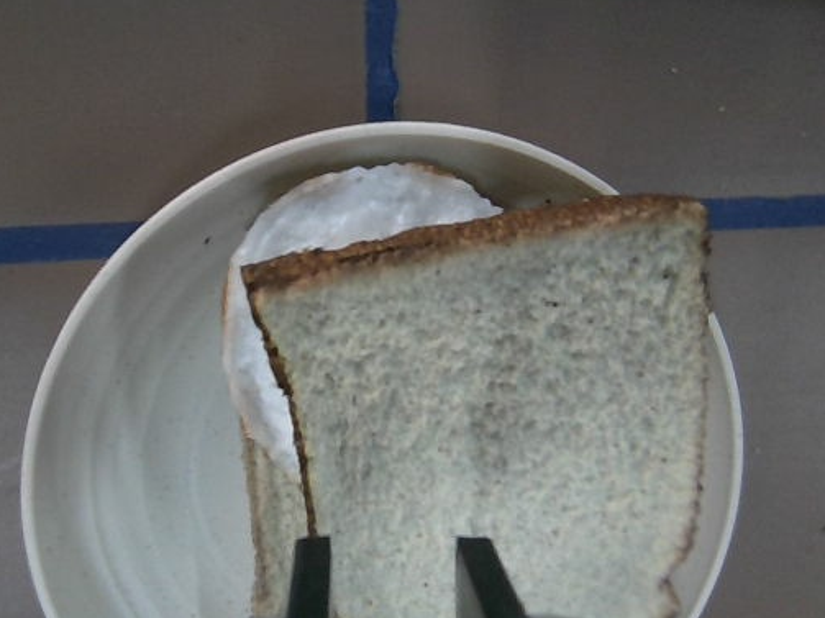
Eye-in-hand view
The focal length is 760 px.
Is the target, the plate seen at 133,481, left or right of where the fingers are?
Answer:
Left
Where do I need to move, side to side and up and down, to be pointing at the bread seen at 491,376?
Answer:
1.0 inches to the right; 1.5 inches up
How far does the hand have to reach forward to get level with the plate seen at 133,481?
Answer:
2.2 inches
